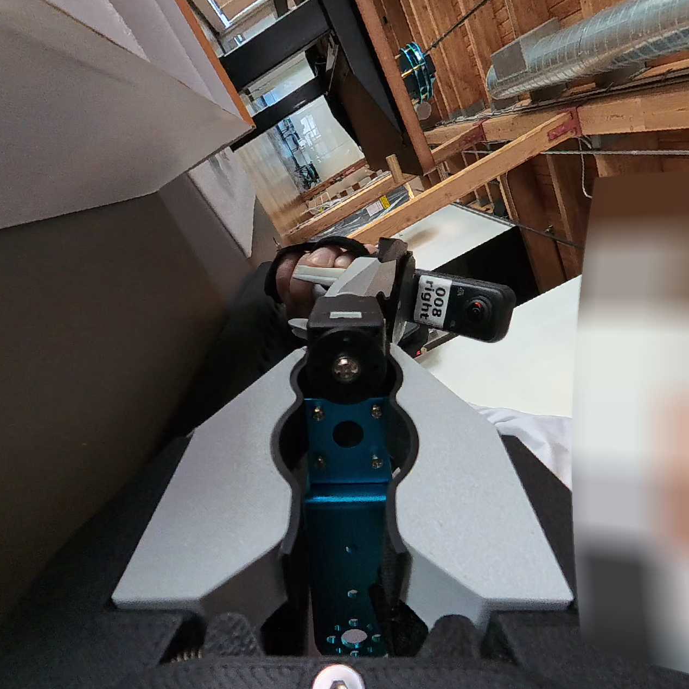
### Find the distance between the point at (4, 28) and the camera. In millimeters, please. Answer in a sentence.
The point at (4, 28) lies at roughly 74 millimeters from the camera.

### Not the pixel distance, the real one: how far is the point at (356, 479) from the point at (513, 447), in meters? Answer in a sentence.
Going straight from the point at (356, 479) to the point at (513, 447) covers 0.044 meters.

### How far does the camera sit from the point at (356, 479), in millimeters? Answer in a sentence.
Measured from the camera, the point at (356, 479) is 115 millimeters away.

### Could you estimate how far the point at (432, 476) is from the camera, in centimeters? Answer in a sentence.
Seen from the camera, the point at (432, 476) lies at a depth of 8.2 centimeters.

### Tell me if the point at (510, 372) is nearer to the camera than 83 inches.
no

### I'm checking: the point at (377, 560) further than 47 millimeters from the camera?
yes

